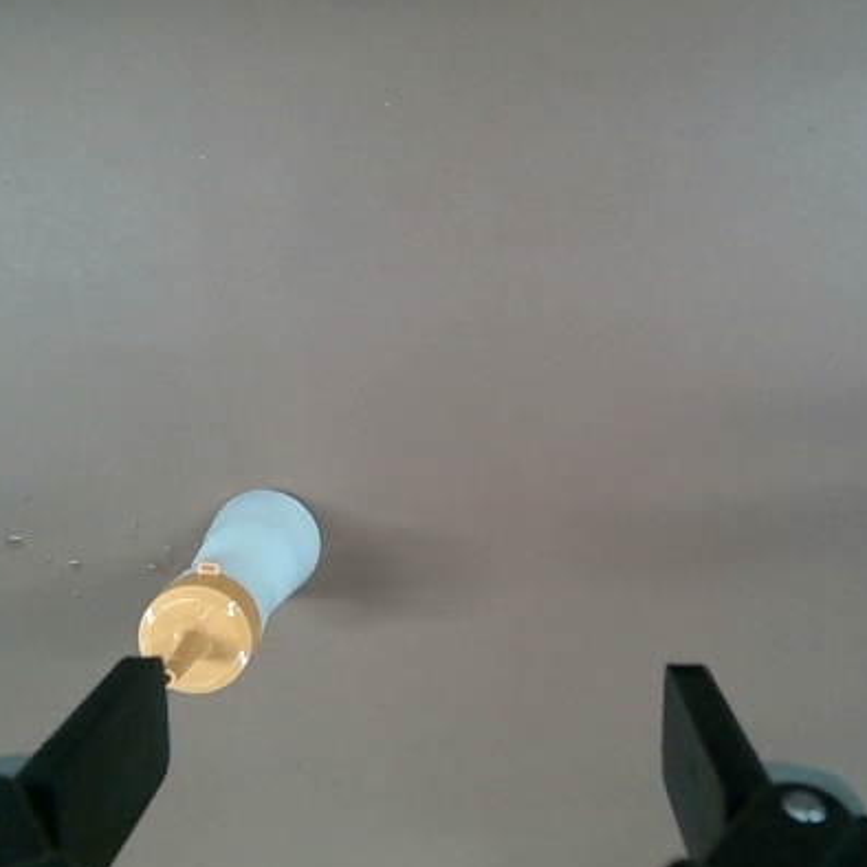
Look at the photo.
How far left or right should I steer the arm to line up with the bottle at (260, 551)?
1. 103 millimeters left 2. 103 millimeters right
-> 1. 103 millimeters left
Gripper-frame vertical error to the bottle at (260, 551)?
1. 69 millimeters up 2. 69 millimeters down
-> 2. 69 millimeters down
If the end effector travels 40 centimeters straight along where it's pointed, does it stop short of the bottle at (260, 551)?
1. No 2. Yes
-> 1. No
